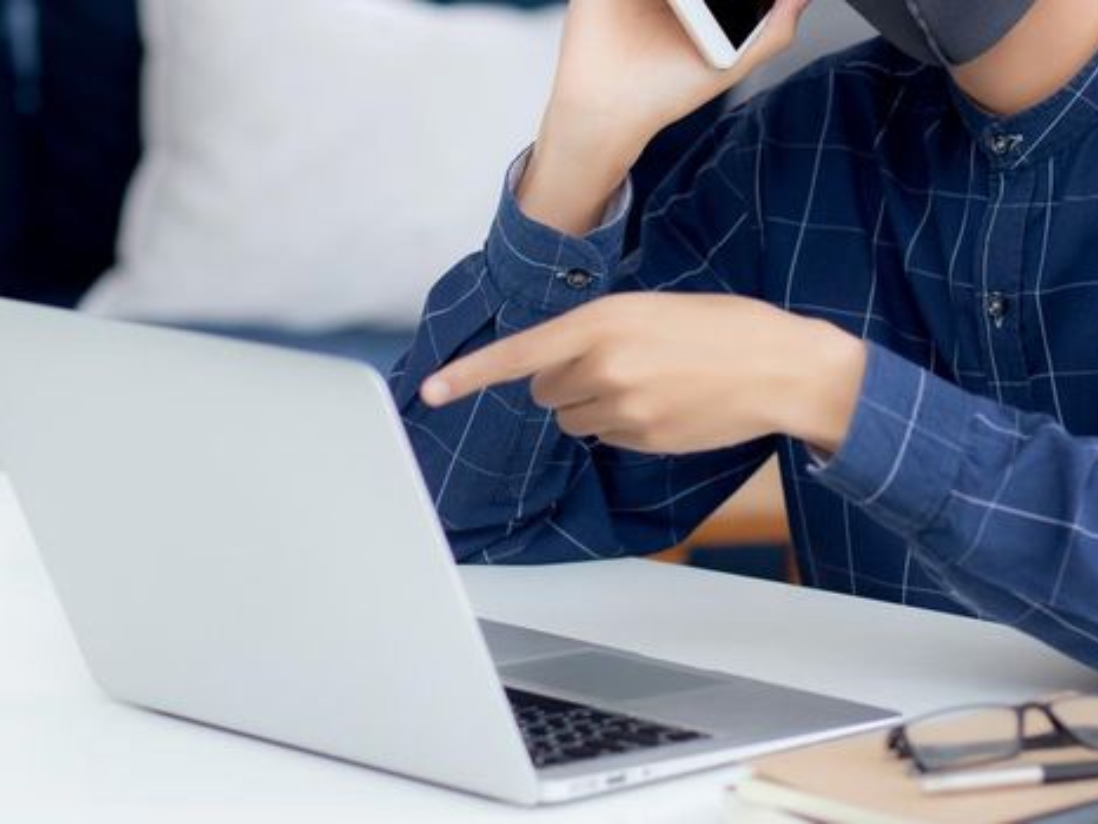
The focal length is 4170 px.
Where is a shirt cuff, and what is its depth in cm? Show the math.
Location: (908, 443)
Opposite edges: (865, 512), (948, 382)
Span in the image = √((948 − 865)² + (512 − 382)²) = 154 px
Physical span ≈ 7.7 cm
Depth = focal length × physical span / span in the image = 4170 × 7.7 / 154 = 208.5 cm
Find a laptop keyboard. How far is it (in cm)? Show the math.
Location: (583, 731)
Opposite edges: (514, 721), (703, 738)
Span in the image = √((703 − 514)² + (738 − 721)²) = 190 px
Physical span ≈ 9.2 cm
Depth = focal length × physical span / span in the image = 4170 × 9.2 / 190 = 201.9 cm
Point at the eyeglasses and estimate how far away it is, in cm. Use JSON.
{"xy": [1016, 735], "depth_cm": 187.0}
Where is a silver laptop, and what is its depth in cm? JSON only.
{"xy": [314, 568], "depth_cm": 193.9}
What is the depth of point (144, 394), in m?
1.980
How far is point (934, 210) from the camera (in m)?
2.643
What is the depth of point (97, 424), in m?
2.033
